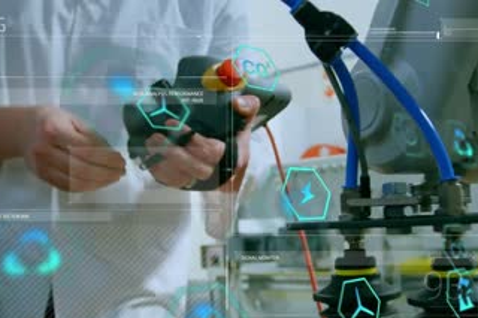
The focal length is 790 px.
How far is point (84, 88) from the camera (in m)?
0.856
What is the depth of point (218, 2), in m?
0.874
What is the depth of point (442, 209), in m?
0.750
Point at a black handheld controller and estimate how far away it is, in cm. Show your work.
Location: (200, 112)
Edges: (127, 132), (289, 90)
Apparent span = √((289 − 127)² + (132 − 90)²) = 167 px
Physical span ≈ 18.0 cm
Depth = focal length × physical span ÷ apparent span = 790 × 18.0 ÷ 167 = 85.1 cm
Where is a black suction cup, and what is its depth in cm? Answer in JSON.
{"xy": [456, 296], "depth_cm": 79.4}
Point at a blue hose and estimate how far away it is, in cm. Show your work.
Location: (410, 108)
Edges: (357, 41), (456, 178)
Apparent span = √((456 − 357)² + (178 − 41)²) = 169 px
Physical span ≈ 16.2 cm
Depth = focal length × physical span ÷ apparent span = 790 × 16.2 ÷ 169 = 75.7 cm
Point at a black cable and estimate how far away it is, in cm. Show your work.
Location: (350, 121)
Edges: (327, 64), (369, 178)
Apparent span = √((369 − 327)² + (178 − 64)²) = 121 px
Physical span ≈ 12.2 cm
Depth = focal length × physical span ÷ apparent span = 790 × 12.2 ÷ 121 = 79.7 cm
